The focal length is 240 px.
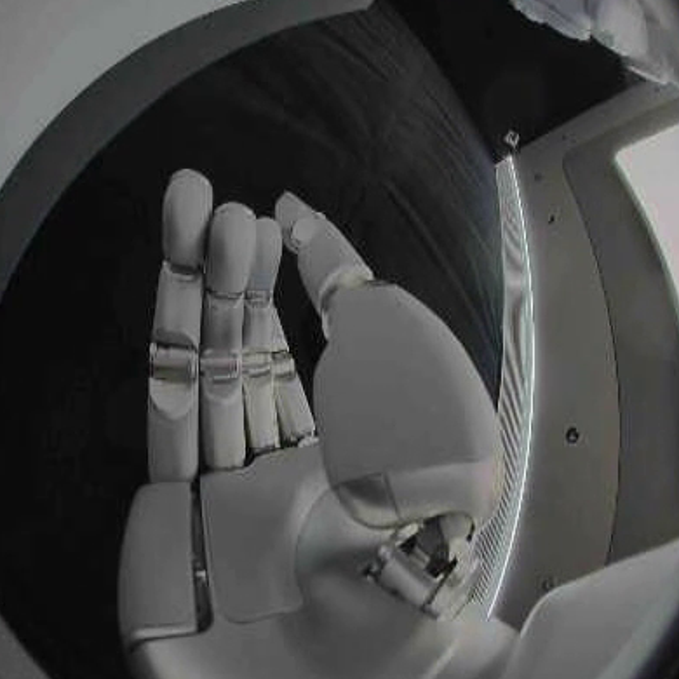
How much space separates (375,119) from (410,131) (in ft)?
0.932

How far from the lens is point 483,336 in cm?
131.5

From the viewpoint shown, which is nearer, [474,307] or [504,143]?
[474,307]

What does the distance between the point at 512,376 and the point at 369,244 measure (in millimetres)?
1342

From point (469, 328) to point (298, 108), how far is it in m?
1.193

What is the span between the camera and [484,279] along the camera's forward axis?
4.614ft

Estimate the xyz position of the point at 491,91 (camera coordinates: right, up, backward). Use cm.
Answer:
(154.9, 185.0, -149.2)

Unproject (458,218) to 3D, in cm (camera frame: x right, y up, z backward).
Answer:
(74.1, 57.1, -126.2)

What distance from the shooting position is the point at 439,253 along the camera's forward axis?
109.1cm

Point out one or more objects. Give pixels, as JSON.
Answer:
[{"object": "board", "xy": [100, 47]}]

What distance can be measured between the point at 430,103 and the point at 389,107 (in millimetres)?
611

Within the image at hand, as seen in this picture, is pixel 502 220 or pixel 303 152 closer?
pixel 303 152

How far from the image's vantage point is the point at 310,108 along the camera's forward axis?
2.303 ft

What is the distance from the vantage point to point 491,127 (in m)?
1.803

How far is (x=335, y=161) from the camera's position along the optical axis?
76.0 cm

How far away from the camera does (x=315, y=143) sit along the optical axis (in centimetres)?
71.2

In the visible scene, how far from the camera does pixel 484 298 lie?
4.508ft
